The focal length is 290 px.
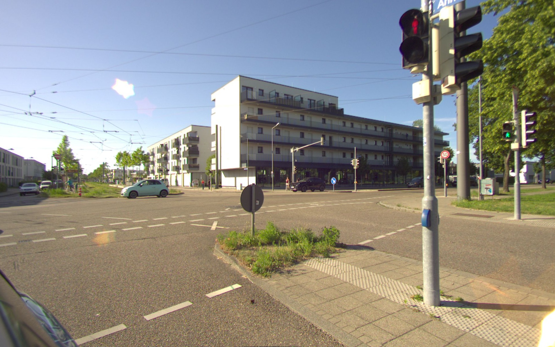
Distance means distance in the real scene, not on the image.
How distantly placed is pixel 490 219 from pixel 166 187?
21.5 meters

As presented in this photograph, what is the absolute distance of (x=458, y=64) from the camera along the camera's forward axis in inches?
107

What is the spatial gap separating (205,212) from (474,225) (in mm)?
8832

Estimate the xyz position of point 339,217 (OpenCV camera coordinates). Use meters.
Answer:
(2.28, 1.51, 9.97)

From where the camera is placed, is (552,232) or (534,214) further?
(534,214)

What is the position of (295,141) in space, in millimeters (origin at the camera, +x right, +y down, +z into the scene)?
(3659, -4905, 47491)

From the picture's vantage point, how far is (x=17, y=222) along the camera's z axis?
30.8 feet

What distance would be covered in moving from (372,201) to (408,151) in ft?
176

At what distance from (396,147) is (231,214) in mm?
59720

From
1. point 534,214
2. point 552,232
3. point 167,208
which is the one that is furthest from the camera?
point 167,208

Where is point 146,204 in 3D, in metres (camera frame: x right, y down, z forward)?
(-6.45, 1.59, 14.71)

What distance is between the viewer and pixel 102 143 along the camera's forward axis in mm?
32825

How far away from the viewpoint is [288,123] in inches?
1855

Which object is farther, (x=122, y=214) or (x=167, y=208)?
(x=167, y=208)

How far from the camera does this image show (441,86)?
119 inches

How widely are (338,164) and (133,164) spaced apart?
43.9 meters

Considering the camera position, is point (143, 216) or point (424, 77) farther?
point (143, 216)

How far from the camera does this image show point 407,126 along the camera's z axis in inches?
2465

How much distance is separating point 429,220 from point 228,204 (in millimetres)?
9138

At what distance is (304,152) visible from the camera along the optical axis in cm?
4896

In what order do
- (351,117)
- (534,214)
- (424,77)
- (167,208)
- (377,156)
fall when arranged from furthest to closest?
1. (377,156)
2. (351,117)
3. (167,208)
4. (534,214)
5. (424,77)

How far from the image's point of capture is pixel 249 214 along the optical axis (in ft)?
35.7

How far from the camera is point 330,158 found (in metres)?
51.8
